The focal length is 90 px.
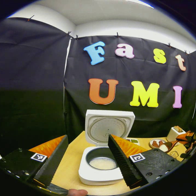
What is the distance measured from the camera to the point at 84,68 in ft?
2.916

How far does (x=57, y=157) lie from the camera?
0.077 m

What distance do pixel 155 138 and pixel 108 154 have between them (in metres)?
0.562

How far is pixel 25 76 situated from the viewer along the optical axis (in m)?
0.501

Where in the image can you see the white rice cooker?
[99, 174]

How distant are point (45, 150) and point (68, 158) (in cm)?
47.5

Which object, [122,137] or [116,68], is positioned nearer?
[122,137]

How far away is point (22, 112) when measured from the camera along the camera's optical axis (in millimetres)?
505

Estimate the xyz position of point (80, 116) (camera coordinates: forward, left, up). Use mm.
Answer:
(919, 191, -237)

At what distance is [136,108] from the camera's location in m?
0.830

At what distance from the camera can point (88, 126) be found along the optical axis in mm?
370

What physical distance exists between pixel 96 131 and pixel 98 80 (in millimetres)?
622

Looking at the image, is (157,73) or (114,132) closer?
(114,132)

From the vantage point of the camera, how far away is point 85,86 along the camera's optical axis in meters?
0.897

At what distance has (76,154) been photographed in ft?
1.460

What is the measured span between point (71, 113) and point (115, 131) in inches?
26.24

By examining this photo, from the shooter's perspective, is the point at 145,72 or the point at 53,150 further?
the point at 145,72

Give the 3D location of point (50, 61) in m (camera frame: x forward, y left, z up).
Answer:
(0.683, 0.460, 0.407)
